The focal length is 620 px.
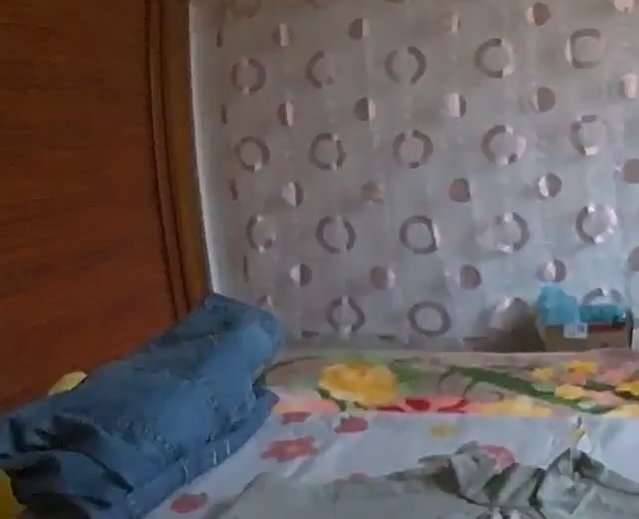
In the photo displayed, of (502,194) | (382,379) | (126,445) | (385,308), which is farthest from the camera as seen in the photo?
(385,308)

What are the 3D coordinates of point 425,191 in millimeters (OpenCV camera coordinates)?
(368, -246, 2190)

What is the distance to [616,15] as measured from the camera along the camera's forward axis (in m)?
1.84

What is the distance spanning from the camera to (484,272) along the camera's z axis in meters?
2.15

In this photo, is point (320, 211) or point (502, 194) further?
point (320, 211)

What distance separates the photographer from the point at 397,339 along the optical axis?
7.573 feet

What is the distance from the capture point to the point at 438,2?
2074mm

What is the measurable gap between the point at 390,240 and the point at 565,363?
38.13 inches

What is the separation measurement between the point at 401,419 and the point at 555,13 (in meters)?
1.84

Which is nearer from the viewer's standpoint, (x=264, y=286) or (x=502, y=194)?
(x=502, y=194)

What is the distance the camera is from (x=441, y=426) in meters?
0.54

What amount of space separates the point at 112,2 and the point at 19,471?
1.16 metres

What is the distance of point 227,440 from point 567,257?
5.828 feet

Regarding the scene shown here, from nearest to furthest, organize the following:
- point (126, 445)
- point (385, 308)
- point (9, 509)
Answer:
point (126, 445) → point (9, 509) → point (385, 308)

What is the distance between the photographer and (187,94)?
7.969ft

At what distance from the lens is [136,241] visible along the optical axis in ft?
4.51

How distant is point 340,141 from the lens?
227.7 centimetres

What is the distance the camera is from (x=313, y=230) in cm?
237.1

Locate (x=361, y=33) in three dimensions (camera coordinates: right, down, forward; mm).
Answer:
(107, -847, 2191)

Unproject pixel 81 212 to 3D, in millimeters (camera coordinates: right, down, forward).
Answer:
(-499, -119, 1216)

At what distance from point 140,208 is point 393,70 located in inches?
45.48

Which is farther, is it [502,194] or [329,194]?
[329,194]

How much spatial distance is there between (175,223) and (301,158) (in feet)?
3.02
